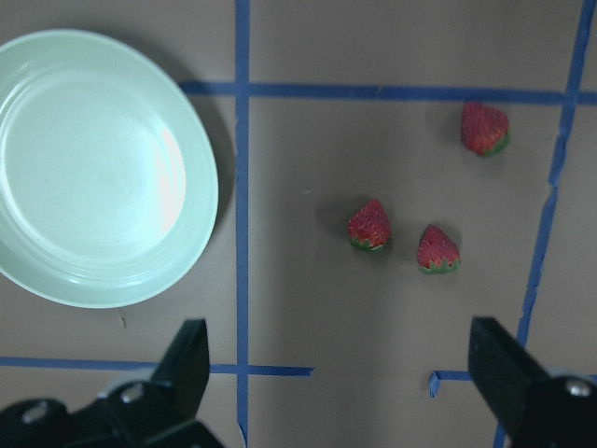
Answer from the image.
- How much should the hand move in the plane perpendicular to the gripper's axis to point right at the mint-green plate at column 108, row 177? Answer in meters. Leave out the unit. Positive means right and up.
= (-0.165, 0.036)
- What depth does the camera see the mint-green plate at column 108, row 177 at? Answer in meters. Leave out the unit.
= 0.330
